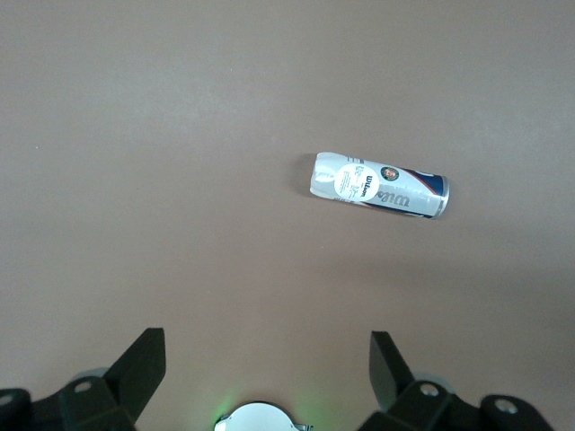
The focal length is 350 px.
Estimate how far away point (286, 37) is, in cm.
58.2
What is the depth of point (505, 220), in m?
0.62
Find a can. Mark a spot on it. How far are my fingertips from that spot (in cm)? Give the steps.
Where the fingertips would meet: pixel (268, 350), depth ≈ 16.4 cm
Can: pixel (344, 179), depth ≈ 54.6 cm
Ahead = object depth − fingertip depth = 54.6 − 16.4 = 38.2 cm
Right of the fingertips ≈ 9.5 cm
Down from the fingertips ≈ -12.5 cm
Distance = √(ahead² + right² + down²) = √(38.2² + 9.5² + (-12.5)²) = 41.3 cm
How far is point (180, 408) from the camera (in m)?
0.72
